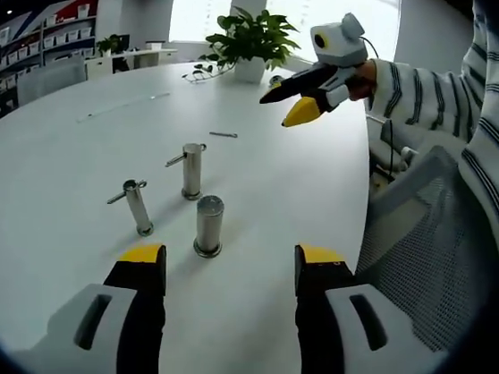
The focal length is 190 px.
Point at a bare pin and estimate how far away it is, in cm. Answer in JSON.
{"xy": [208, 225], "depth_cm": 13.3}
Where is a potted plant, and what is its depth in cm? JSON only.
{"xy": [254, 37], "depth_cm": 63.7}
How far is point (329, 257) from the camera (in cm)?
8.7
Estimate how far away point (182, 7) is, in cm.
286.1
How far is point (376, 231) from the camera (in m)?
0.214
